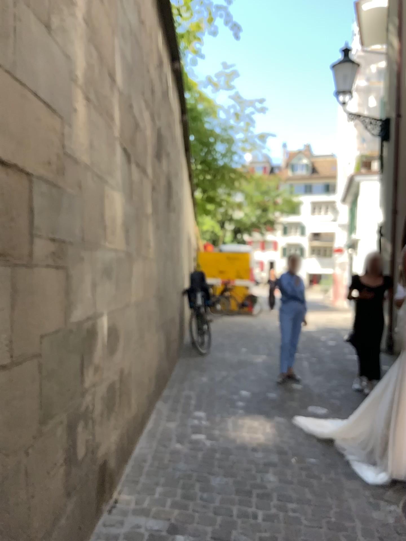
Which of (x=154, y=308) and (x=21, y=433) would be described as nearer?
(x=21, y=433)

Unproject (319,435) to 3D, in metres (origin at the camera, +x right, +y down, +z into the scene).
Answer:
(0.90, 1.29, 3.57)

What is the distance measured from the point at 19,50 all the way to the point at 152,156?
2772mm

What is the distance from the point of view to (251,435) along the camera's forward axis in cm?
362

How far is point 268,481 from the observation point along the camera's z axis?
2.85m

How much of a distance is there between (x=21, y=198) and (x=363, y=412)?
9.41 ft

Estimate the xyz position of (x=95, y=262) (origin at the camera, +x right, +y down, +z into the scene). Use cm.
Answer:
(-53, -3, 225)

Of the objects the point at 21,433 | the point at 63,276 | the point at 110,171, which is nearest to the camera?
the point at 21,433

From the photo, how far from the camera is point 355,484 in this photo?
115 inches

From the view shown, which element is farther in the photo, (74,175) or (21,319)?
(74,175)

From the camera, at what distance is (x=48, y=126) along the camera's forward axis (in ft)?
5.48

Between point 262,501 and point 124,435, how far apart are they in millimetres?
926

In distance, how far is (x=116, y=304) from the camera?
270cm

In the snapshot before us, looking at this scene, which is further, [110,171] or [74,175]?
[110,171]

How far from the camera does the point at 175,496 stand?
2584mm

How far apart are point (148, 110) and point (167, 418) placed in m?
2.66

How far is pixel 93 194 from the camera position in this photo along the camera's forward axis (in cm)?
222

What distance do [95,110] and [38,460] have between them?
1604mm

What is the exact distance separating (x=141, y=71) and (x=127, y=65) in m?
0.71

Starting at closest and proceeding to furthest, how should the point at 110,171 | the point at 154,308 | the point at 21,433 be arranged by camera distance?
the point at 21,433 → the point at 110,171 → the point at 154,308

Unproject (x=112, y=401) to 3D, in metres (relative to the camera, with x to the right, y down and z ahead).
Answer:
(-0.52, 0.75, 2.60)

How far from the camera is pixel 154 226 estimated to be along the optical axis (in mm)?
4336

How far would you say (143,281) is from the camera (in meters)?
3.68
